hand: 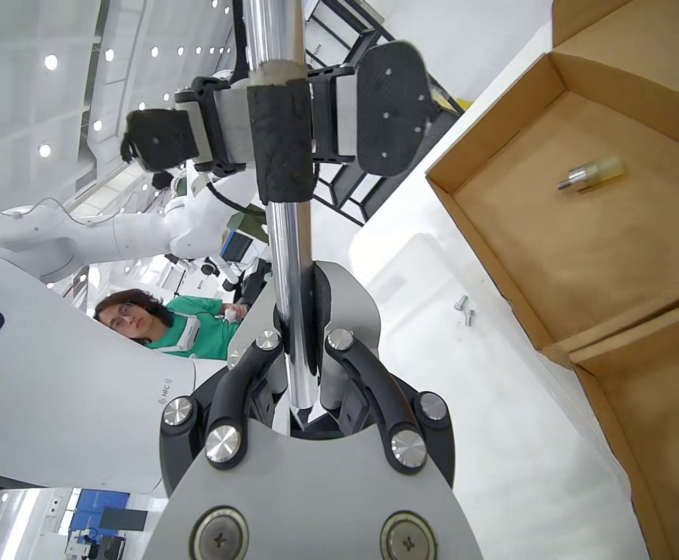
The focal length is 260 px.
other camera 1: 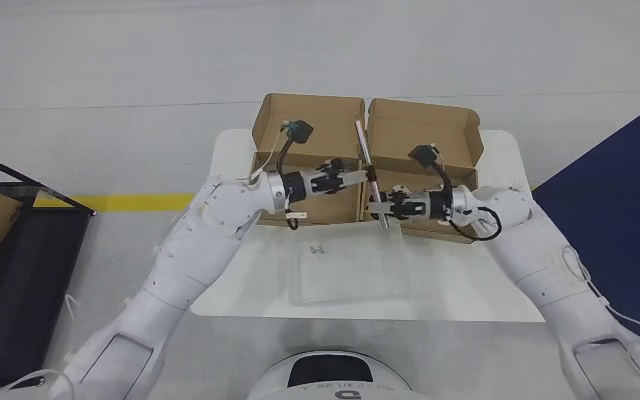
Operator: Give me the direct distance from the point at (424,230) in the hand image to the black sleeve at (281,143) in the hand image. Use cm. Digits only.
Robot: 43.5
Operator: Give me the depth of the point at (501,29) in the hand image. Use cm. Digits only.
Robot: 134.0
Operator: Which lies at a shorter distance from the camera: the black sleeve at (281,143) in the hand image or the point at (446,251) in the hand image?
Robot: black sleeve at (281,143) in the hand image
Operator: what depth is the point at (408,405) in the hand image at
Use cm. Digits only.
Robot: 6.4
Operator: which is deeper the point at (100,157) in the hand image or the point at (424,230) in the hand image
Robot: point at (100,157) in the hand image
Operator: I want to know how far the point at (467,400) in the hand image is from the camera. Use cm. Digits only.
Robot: 29.2
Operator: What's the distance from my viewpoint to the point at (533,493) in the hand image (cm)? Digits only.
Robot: 20.3
